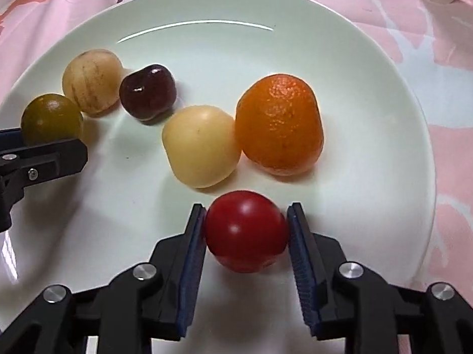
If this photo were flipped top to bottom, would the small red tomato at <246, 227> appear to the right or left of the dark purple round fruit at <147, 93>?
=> right
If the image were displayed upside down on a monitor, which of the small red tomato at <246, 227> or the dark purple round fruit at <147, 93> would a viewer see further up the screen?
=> the small red tomato
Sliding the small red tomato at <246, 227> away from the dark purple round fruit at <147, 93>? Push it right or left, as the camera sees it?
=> right
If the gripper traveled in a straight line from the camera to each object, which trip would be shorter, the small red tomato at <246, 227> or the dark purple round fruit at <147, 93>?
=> the small red tomato
